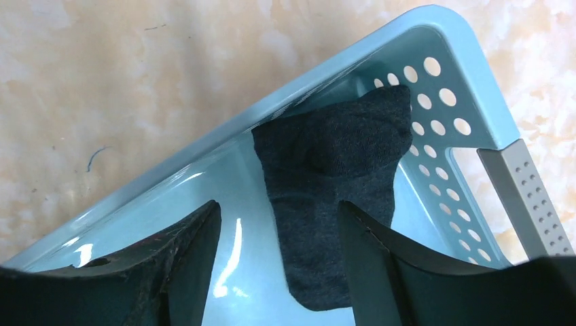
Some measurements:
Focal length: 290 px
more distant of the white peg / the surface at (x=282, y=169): not found
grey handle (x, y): (x=523, y=197)
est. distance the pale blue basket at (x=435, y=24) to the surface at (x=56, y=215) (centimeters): 22.5
